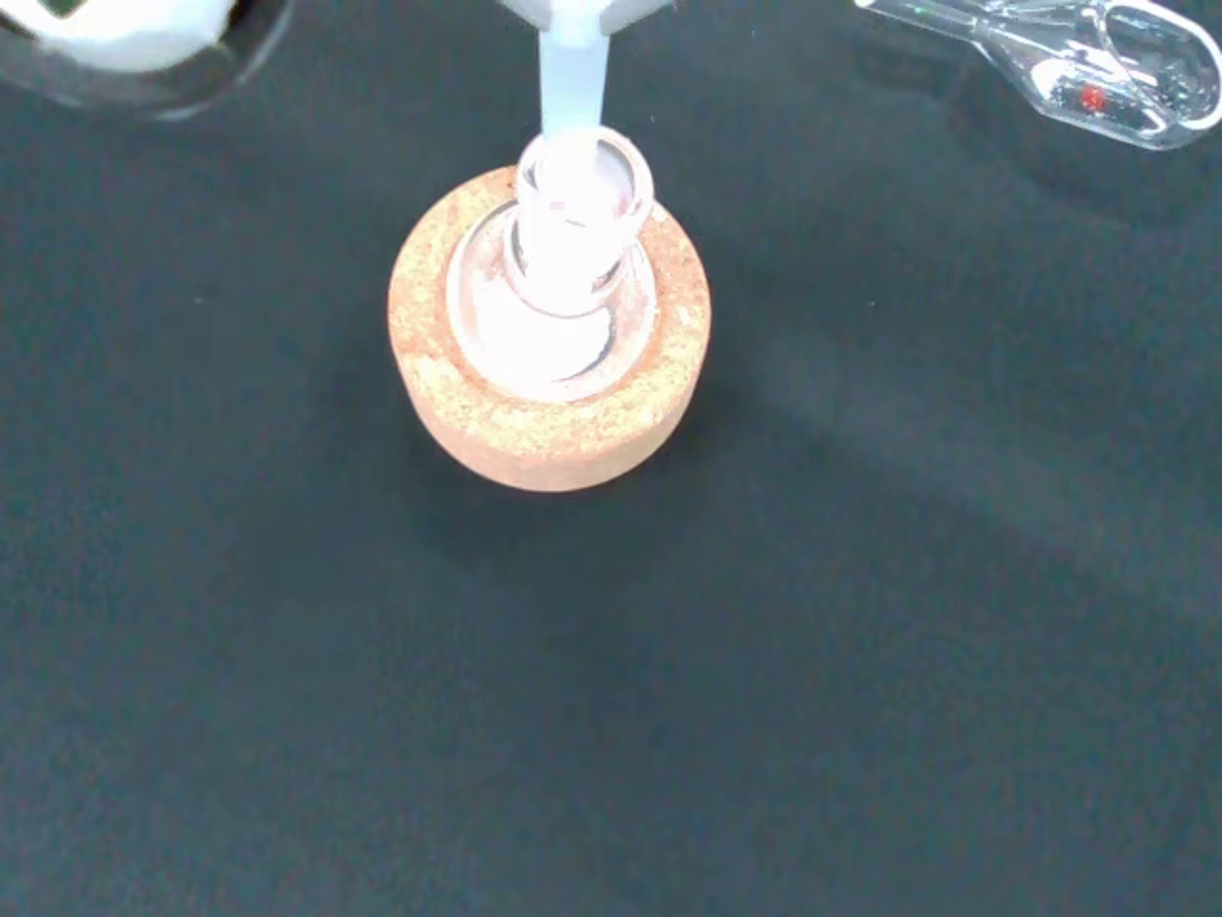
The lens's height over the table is 0.295 metres.
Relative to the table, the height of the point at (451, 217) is 0.030 metres.
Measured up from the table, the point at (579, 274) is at 0.062 metres.
